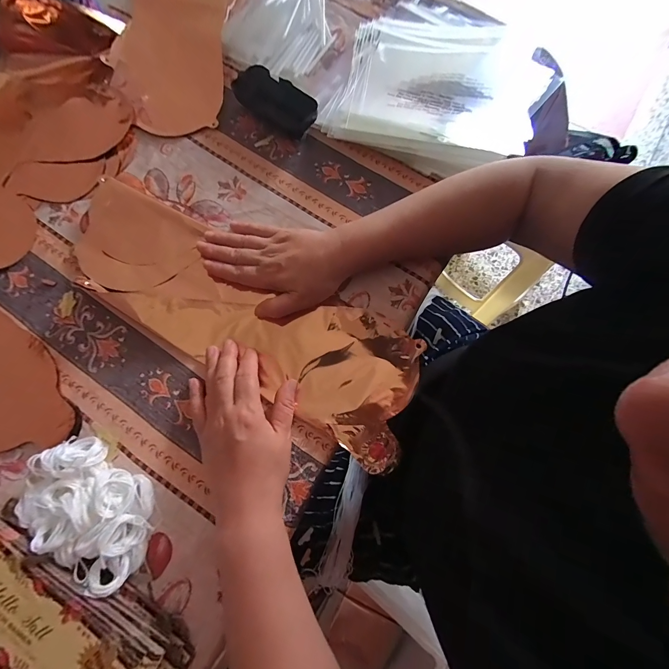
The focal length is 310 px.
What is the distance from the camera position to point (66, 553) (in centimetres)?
24.7

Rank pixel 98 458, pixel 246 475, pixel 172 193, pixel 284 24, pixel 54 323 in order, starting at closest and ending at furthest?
pixel 246 475 < pixel 98 458 < pixel 54 323 < pixel 172 193 < pixel 284 24

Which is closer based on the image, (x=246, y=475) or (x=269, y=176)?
(x=246, y=475)

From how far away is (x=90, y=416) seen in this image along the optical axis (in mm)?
302

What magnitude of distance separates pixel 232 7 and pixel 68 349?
50.3cm

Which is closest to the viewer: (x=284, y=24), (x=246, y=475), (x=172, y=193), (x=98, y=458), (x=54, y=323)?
(x=246, y=475)

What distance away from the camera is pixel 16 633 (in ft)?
0.744

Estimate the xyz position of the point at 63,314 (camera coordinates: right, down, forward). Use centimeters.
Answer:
(-28.5, -2.1, 32.7)

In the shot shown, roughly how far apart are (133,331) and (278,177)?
241mm

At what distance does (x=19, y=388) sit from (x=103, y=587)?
0.208 meters

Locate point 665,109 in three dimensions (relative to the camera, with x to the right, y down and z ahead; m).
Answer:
(1.412, -0.959, 1.327)

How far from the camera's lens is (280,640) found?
23.2 centimetres

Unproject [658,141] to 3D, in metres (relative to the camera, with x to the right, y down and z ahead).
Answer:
(1.324, -0.787, 1.269)

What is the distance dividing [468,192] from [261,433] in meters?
0.297

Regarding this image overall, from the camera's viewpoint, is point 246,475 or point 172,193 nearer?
point 246,475

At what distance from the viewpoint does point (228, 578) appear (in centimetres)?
23.1

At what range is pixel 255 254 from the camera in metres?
0.332

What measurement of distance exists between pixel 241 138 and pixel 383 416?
37.6cm

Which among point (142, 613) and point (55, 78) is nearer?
point (142, 613)

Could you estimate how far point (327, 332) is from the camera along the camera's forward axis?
0.326 m

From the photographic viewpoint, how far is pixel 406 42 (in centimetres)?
42.3

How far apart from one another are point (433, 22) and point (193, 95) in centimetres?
35.0

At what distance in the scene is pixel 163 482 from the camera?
0.289m
